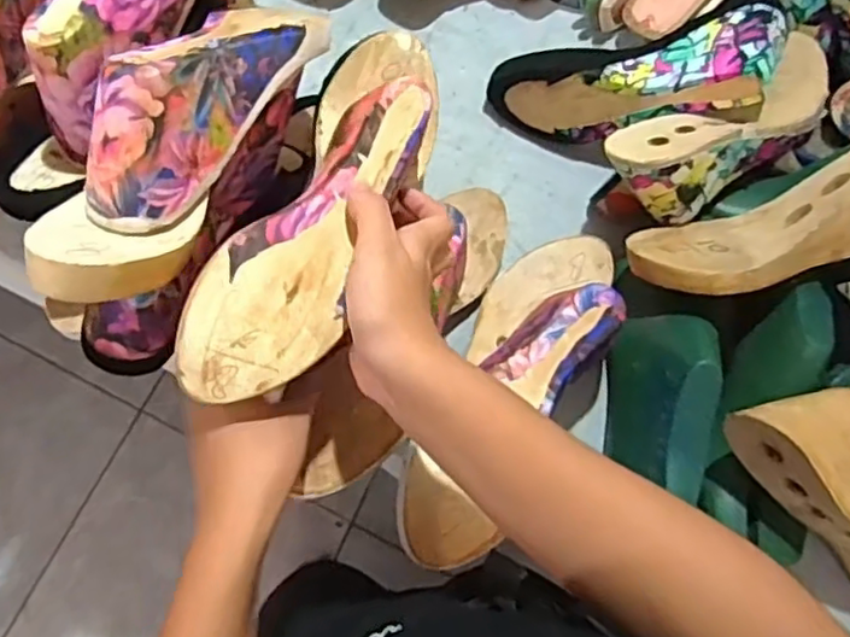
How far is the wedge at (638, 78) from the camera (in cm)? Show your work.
Opposite edges: (486, 101), (789, 32)
Real size: about 25.5 cm
Size in the image = sqrt((789 - 486)^2 + (101 - 32)^2) = 311 px
Focal length: about 750 px
Distance from the camera = focal length * real size / size in the image = 750 * 25.5 / 311 = 61.5 cm
